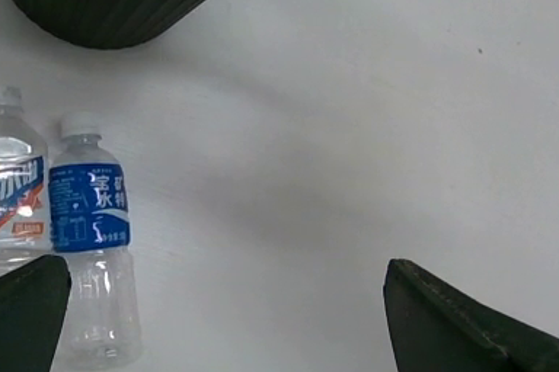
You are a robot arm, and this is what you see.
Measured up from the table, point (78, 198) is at 2.3 inches.
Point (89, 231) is 2.3 inches above the table.
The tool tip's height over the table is 14.8 inches.
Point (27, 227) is 2.4 inches above the table.
